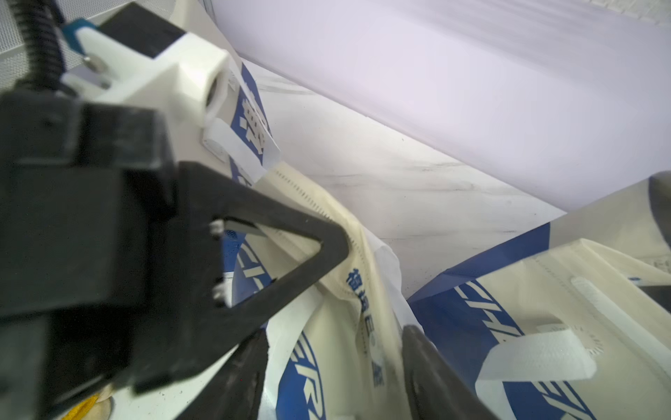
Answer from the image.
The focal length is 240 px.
Compute the depth of the spot at pixel <196, 79> in camera coordinates. (in millimetres) No need to be exact. Reply in plain English. Measured from the camera, the spot at pixel <196, 79> is 107 mm away.
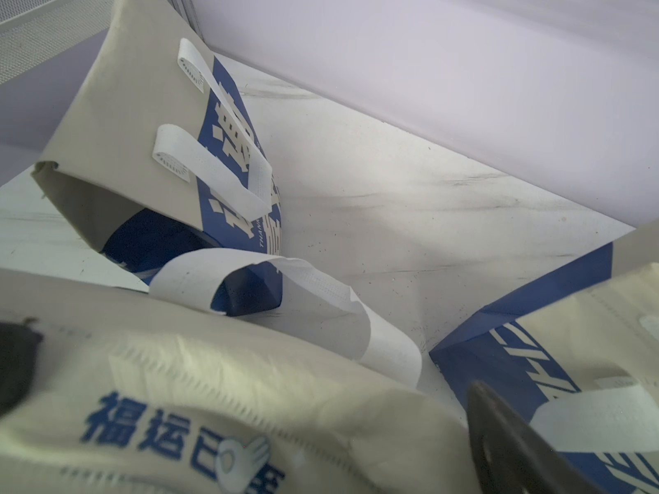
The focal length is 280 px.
Compute the depth of the spot at pixel <444, 379> in camera coordinates. (in millimetres) No need to be exact. Reply in plain English. Measured from the camera, the spot at pixel <444, 379> is 328 mm away.
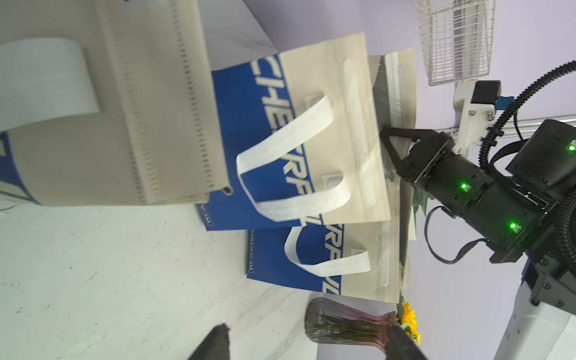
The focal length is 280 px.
Compute the depth of the spot at pixel <91, 86> in camera coordinates. (in millimetres) No need to be exact. Reply in plain English. Measured from the camera, the spot at pixel <91, 86> is 119 mm away.
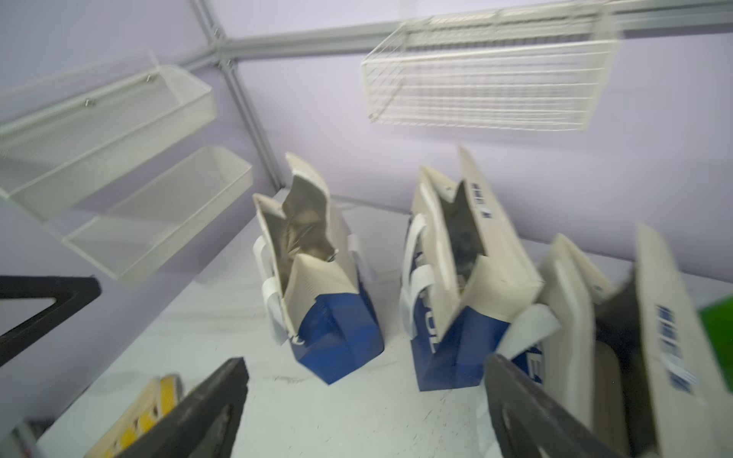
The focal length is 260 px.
Compute the depth of the spot at pixel <291, 78> in camera coordinates. (in millimetres) No need to be exact. Reply in plain English. Measured from the camera, the spot at pixel <291, 78> is 617 mm away.
